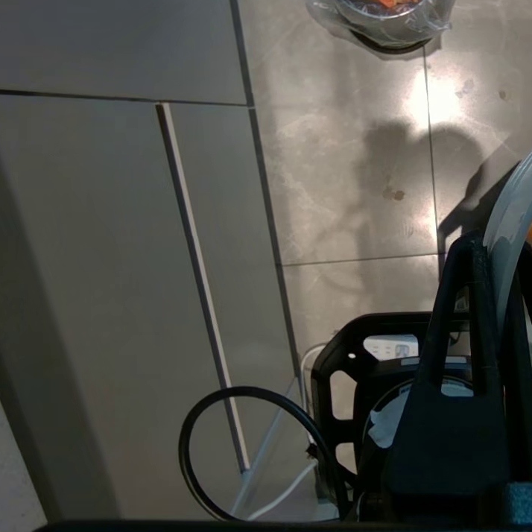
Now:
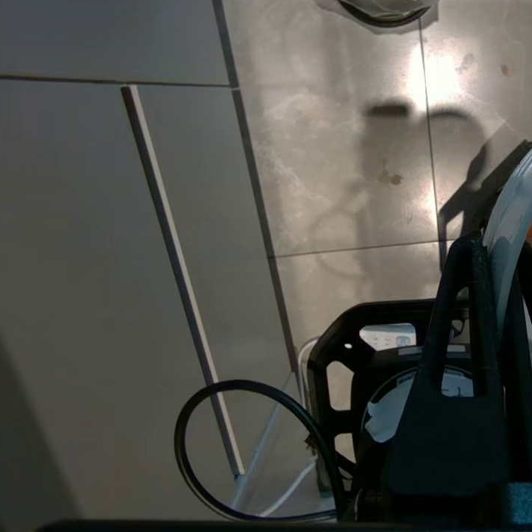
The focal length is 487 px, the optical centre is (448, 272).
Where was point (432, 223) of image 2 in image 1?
[432, 236]
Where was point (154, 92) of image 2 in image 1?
[183, 110]
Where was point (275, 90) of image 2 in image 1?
[287, 110]
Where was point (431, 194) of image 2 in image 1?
[431, 209]
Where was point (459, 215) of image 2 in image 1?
[458, 230]
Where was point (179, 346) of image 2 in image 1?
[196, 341]
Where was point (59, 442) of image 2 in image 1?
[95, 415]
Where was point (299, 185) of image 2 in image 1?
[308, 198]
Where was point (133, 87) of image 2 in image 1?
[165, 105]
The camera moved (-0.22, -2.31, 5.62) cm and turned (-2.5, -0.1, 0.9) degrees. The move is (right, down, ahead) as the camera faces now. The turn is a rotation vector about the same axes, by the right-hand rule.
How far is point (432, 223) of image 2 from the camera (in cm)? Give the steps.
Same point in image 1: (432, 236)
Lens distortion: small
With the camera's turn undone = (432, 236) rotated by (2.5, 0.1, -0.9) degrees = (432, 215)
Parallax in y = 215 - 223 = -8 px, too small to triangulate
Depth ≈ 107.8 cm
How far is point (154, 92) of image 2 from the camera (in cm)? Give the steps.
Same point in image 1: (183, 110)
Lens distortion: small
With the camera's turn undone = (183, 110) rotated by (2.5, 0.1, -0.9) degrees = (177, 90)
Parallax in x = 177 - 154 = 23 px
Pixels from centre = 177 - 448 = -271 px
Depth = (focal length · move right - pixels from centre · move ahead) / parallax = (487 · (-0.22) - (-271) · 5.62) / 23 = (-107.14 - (-1523.02)) / 23 = 1415.88 / 23 = 61.6 cm
